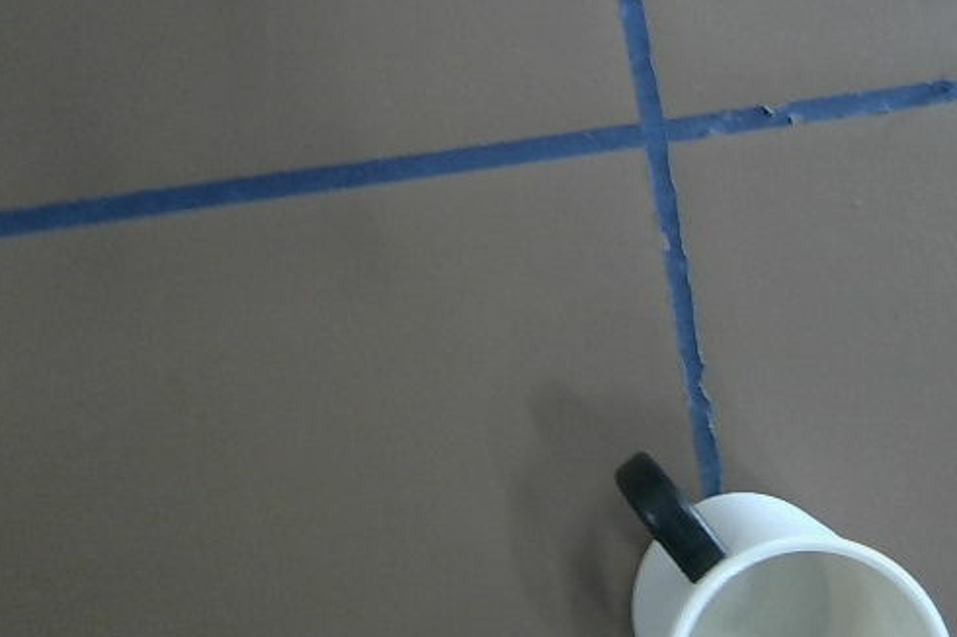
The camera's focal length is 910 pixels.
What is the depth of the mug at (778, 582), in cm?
34.7
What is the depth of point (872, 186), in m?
0.390
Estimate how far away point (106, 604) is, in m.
0.346
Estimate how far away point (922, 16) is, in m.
0.398
